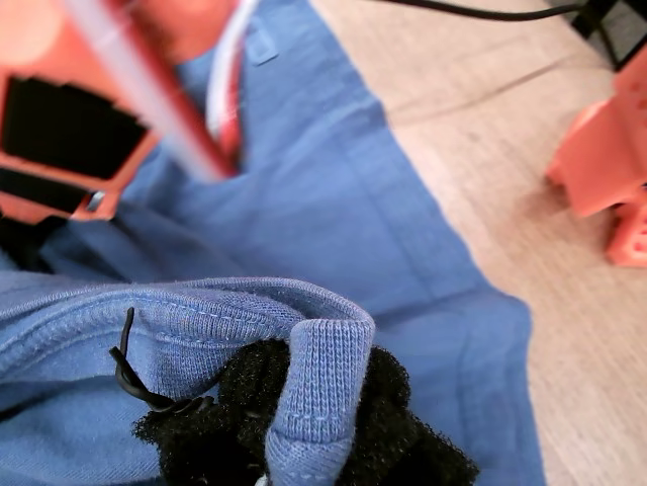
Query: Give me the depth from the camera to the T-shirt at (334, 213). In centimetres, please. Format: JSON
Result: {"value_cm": 22.2}
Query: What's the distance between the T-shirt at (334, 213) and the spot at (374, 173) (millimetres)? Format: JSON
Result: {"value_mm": 39}
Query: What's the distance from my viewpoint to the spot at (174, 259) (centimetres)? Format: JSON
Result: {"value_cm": 20.9}
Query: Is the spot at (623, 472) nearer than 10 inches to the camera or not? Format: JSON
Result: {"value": true}
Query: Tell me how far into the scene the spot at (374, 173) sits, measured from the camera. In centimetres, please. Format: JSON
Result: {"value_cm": 23.0}
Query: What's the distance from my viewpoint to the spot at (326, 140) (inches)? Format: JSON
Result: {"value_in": 9.6}
